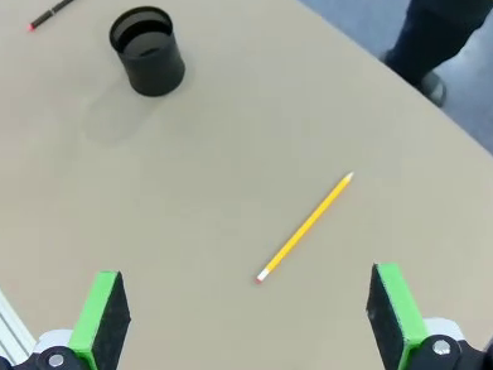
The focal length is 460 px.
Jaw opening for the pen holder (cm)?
7.1
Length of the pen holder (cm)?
12.2
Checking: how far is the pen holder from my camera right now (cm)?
58.7
